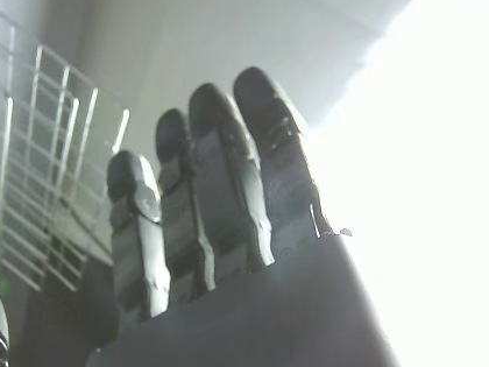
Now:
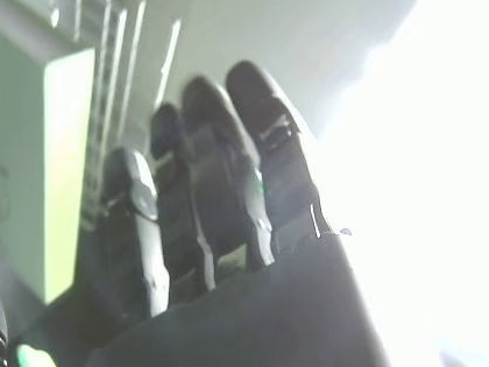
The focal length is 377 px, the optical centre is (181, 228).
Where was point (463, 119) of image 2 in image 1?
[391, 196]
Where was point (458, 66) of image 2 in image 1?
[384, 151]
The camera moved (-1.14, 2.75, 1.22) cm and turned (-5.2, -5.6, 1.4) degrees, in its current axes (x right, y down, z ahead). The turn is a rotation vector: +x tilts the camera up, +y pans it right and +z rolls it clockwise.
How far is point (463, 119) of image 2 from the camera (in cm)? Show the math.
In image 1: (391, 196)
Lens distortion: small
With the camera's turn undone = (391, 196) rotated by (5.2, 5.6, -1.4) degrees = (444, 152)
Parallax in y = 152 - 119 = 33 px
Pixels from centre = 152 - 228 = -76 px
Depth = (focal length × move down - pixels from centre × move ahead) / parallax = (377 × 2.75 - (-76) × 1.22) / 33 = (1036.75 - (-92.72)) / 33 = 1129.47 / 33 = 34.2 cm
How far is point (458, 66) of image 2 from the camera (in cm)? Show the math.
In image 1: (384, 151)
Lens distortion: small
With the camera's turn undone = (384, 151) rotated by (5.2, 5.6, -1.4) degrees = (438, 103)
Parallax in y = 103 - 66 = 37 px
Pixels from centre = 103 - 228 = -125 px
Depth = (focal length × move down - pixels from centre × move ahead) / parallax = (377 × 2.75 - (-125) × 1.22) / 37 = (1036.75 - (-152.5)) / 37 = 1189.25 / 37 = 32.1 cm
